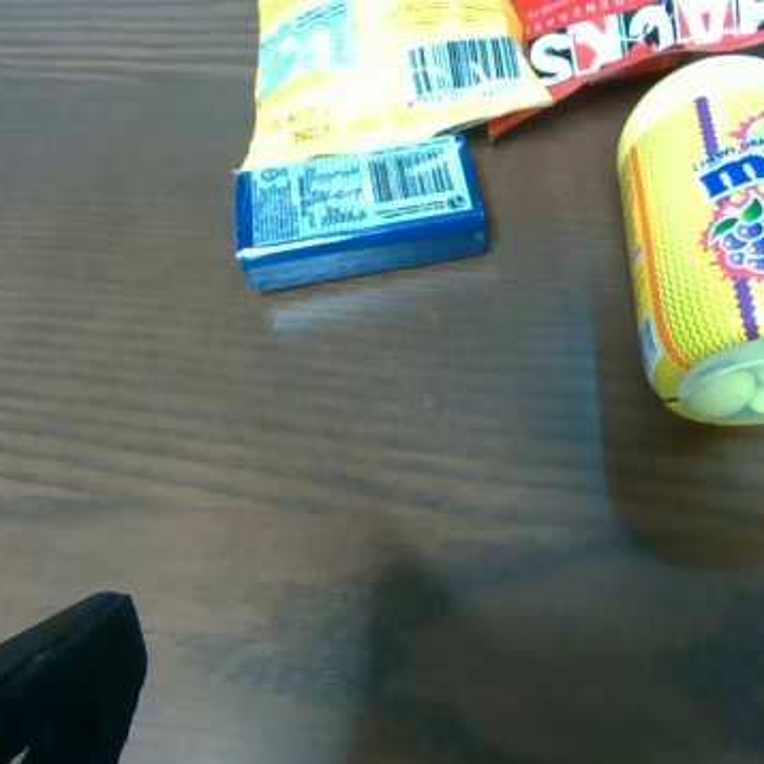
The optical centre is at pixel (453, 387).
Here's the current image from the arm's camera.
> where's the blue Oreo pack relative to the fingertips? xyz in cm, axes x right, y up, z forward
(-2.8, 8.7, 11.9)
